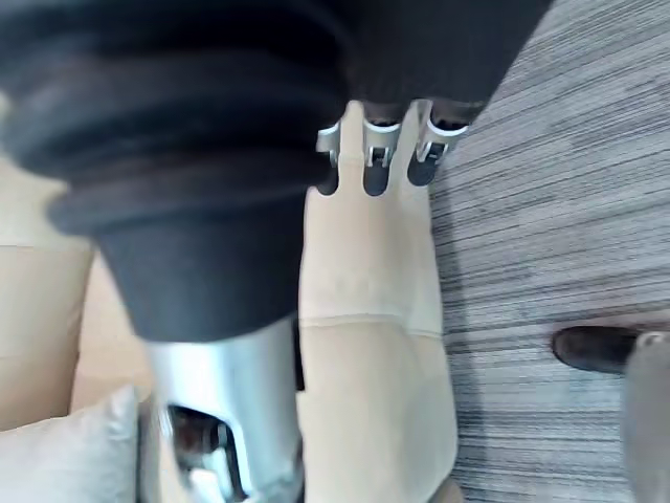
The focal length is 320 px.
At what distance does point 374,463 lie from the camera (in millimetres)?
276

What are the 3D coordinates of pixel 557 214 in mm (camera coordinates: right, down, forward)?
(394, -83, 535)

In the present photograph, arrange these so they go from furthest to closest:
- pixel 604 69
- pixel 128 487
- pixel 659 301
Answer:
pixel 604 69 → pixel 659 301 → pixel 128 487

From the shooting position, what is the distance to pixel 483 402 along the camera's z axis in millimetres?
547

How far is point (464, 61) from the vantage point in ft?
0.24

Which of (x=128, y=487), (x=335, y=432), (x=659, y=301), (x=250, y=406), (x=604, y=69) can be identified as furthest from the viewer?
(x=604, y=69)

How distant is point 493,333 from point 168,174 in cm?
61.7

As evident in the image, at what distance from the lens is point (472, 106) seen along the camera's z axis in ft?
0.31

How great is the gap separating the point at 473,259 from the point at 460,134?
52.9 cm

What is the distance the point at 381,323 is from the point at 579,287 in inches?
15.02

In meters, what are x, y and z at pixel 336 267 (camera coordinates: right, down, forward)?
(0.011, 0.005, 0.328)

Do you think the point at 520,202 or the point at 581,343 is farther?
the point at 520,202

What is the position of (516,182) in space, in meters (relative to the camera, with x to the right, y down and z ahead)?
(0.352, -0.148, 0.581)

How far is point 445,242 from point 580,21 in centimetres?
48.1

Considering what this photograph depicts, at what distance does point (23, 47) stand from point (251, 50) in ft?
0.10

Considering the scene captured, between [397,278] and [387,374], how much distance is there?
11.5cm

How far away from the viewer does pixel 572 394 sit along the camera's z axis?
48.4 centimetres

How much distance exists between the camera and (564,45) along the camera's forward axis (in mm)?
585

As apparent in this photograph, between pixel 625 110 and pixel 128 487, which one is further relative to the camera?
pixel 625 110

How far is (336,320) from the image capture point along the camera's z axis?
0.32m

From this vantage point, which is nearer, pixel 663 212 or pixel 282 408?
pixel 282 408

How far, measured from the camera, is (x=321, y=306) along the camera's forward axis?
1.035 ft

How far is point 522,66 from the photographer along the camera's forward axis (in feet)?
2.04
